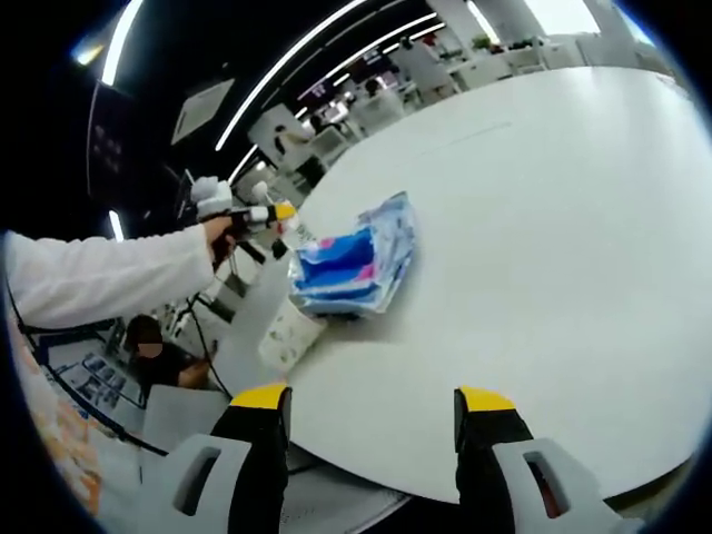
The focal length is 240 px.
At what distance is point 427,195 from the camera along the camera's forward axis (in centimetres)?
34.7

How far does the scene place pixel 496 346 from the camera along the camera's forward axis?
0.155 m

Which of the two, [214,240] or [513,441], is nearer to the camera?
[513,441]

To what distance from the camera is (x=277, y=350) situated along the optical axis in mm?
252

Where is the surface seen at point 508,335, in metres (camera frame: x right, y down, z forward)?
(0.108, 0.044, 0.154)

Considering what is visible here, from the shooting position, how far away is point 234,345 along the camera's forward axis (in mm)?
462

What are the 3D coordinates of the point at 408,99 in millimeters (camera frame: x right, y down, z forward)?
(518, -2277, 2347)

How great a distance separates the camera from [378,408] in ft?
0.597

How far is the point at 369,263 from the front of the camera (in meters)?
0.266

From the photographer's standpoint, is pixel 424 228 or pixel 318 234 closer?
pixel 424 228

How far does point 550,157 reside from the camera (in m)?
0.224

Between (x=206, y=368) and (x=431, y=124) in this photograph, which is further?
(x=206, y=368)

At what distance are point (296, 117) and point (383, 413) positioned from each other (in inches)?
195.23

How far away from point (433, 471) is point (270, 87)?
18.316 feet

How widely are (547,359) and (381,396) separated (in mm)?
141

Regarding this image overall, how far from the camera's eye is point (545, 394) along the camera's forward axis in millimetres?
109

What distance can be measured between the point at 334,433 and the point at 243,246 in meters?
0.754
